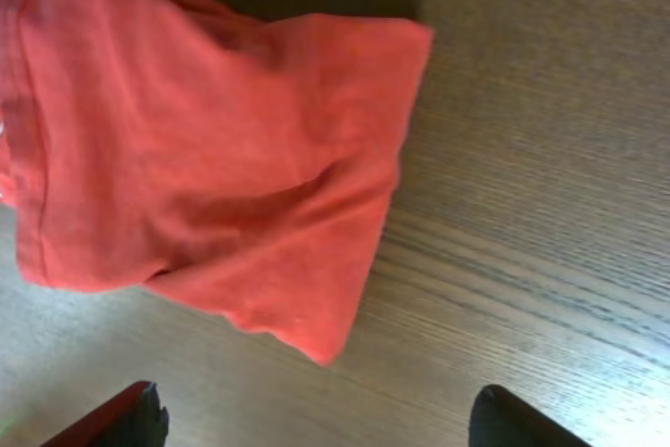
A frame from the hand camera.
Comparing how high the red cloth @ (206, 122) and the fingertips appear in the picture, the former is higher.
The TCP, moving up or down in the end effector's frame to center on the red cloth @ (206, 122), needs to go 2.9 centimeters up.
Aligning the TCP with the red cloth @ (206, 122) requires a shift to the left.
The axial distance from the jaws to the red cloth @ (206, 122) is 12.5 centimeters.
